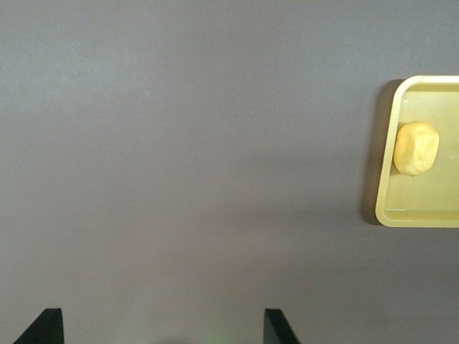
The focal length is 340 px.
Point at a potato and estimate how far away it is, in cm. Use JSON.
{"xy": [417, 148], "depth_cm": 56.5}
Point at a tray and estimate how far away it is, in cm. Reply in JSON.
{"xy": [387, 219], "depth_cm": 61.5}
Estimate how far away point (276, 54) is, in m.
0.568
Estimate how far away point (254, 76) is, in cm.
57.8
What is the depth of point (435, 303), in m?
0.666
